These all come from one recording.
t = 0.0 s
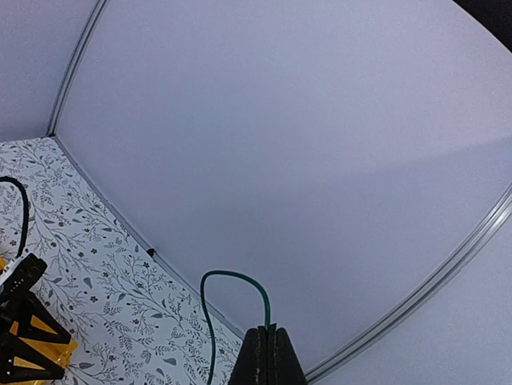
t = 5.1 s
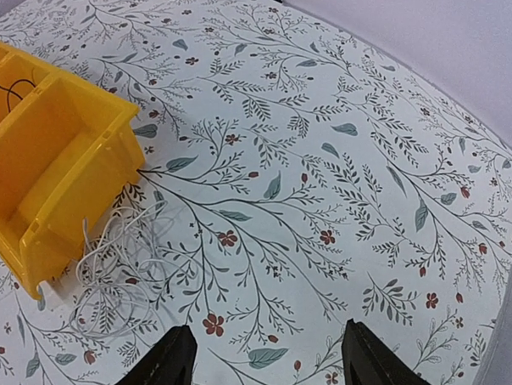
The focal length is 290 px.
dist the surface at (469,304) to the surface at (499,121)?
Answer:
32.5 centimetres.
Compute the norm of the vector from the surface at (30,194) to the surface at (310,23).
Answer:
46.8 centimetres.
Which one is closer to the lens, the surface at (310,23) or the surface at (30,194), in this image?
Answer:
The surface at (30,194).
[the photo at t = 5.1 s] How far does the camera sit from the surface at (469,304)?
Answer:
23.3 centimetres.
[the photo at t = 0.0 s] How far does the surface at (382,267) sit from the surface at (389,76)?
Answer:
39.8 centimetres.
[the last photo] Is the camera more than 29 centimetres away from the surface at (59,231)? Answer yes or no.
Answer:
No.
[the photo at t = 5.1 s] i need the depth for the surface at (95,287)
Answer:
22.0 centimetres.
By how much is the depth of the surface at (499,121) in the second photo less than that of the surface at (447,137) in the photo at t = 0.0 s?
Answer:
11.9 centimetres.
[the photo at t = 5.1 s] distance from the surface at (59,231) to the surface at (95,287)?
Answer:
6.6 centimetres.
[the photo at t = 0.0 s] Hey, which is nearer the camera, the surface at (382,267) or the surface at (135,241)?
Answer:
The surface at (382,267).
